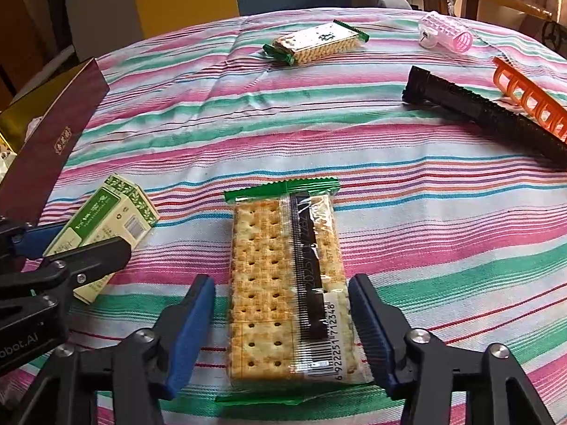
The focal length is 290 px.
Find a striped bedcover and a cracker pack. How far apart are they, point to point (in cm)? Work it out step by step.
Striped bedcover: at (489, 246), depth: about 12.0 cm
Cracker pack: at (290, 313), depth: about 10.3 cm
Gap across the image: about 10.8 cm
Depth gap = 12.0 - 10.3 = 1.7 cm
Distance = sqrt(gap across the image^2 + depth gap^2) = sqrt(10.8^2 + 1.7^2) = 10.9 cm
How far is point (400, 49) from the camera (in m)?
0.269
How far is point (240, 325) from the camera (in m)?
0.103
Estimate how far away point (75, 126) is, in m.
0.239
